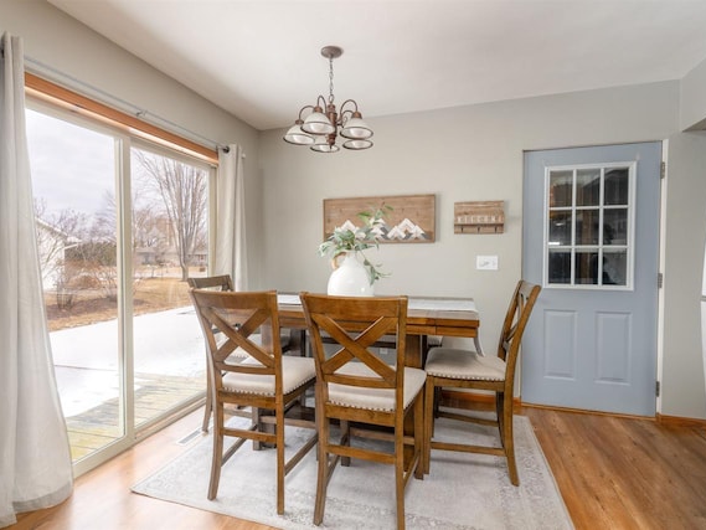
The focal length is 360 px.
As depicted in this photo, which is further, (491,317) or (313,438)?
(491,317)

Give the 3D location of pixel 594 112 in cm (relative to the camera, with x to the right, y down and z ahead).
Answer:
(184, -116, 270)

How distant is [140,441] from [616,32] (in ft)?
12.4

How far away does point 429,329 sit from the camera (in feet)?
6.18

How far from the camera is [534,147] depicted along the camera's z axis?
283cm

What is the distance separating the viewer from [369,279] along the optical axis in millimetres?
2179

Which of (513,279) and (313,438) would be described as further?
(513,279)

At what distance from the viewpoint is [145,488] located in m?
1.84

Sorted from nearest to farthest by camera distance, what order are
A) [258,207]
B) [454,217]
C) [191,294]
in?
[191,294] → [454,217] → [258,207]

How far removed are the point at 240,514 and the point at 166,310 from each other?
1.56 metres

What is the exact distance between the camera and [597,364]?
9.07 ft

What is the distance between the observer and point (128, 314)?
2.28 meters

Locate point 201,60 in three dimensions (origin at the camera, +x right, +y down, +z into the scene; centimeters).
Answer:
(-98, -132, 231)

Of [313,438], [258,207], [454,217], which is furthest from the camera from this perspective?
[258,207]

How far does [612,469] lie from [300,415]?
1833 mm

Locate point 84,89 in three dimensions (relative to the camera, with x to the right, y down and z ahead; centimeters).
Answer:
(-144, -94, 193)

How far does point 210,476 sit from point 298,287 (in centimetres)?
185

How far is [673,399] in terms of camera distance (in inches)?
101

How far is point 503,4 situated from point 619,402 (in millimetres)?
2847

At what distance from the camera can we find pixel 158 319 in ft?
8.54

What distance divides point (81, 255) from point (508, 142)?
10.1 ft

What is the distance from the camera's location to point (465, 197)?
9.81 feet

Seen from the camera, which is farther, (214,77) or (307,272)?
(307,272)
